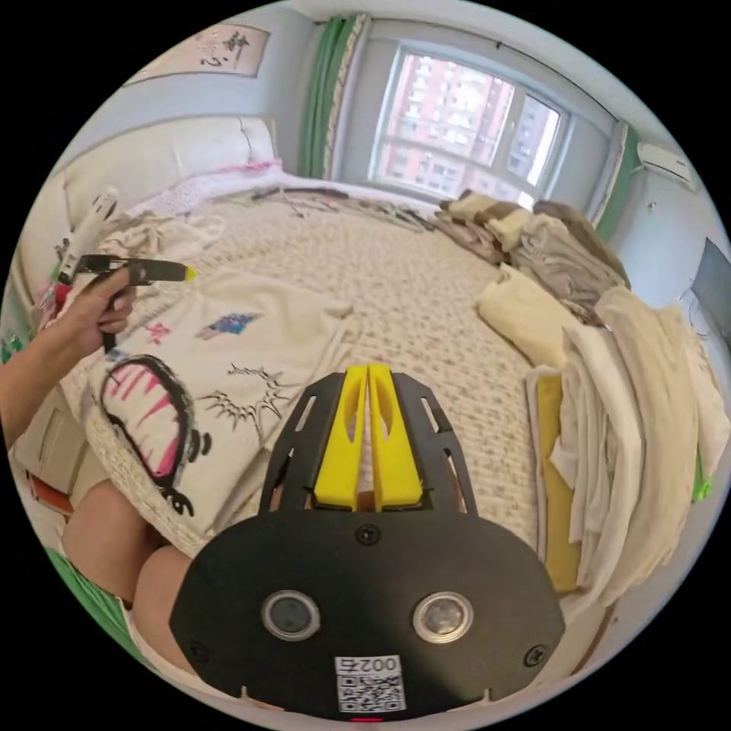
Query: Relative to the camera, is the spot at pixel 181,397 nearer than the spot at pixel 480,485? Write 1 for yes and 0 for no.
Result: 1
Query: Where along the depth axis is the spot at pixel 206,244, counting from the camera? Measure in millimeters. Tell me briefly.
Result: That's 487 millimeters.
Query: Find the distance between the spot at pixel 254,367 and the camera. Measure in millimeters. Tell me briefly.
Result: Roughly 218 millimeters.
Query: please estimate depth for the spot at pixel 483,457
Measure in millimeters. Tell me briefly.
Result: Roughly 243 millimeters.
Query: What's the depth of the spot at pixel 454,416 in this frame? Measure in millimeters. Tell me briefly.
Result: 274 millimeters or so.
